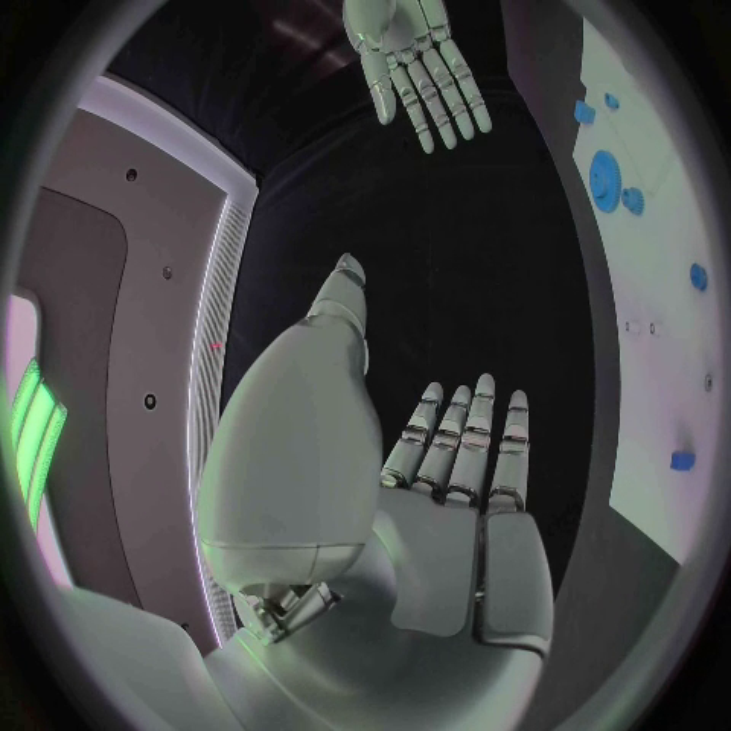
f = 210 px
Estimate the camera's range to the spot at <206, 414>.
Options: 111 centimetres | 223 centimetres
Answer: 111 centimetres
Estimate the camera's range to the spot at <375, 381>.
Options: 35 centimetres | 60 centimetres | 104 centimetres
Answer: 60 centimetres
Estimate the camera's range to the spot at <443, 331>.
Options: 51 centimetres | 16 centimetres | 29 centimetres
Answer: 51 centimetres
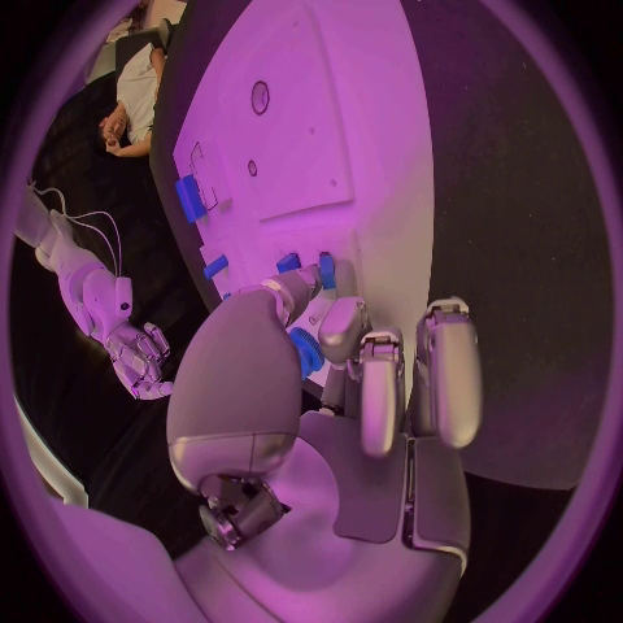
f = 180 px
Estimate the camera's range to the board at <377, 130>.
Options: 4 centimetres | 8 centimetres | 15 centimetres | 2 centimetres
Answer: 8 centimetres
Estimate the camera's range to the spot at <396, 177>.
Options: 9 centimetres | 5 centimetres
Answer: 9 centimetres
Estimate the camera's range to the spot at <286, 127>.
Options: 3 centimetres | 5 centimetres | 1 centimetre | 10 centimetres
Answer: 10 centimetres
